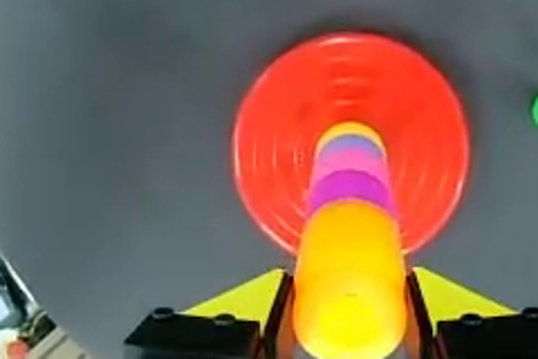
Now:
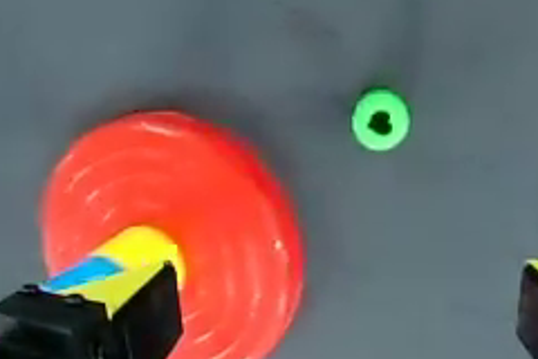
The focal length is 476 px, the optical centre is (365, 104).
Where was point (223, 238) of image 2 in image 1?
[427, 156]
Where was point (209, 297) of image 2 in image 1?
[392, 198]
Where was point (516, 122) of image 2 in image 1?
out of view
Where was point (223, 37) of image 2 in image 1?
[470, 10]
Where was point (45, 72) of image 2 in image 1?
out of view
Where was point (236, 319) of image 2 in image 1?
[404, 222]
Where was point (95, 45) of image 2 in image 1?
out of view
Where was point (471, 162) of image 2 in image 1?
out of view
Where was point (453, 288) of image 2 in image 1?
out of view
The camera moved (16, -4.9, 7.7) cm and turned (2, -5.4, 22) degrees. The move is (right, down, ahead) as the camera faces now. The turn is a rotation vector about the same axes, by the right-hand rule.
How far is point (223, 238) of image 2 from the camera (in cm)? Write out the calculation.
Same point in image 1: (427, 156)
Lens distortion: too large to triangulate
Depth ≈ 23.8 cm
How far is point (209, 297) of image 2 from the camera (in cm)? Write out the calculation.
Same point in image 1: (392, 198)
Lens distortion: too large to triangulate
Depth ≈ 24.0 cm
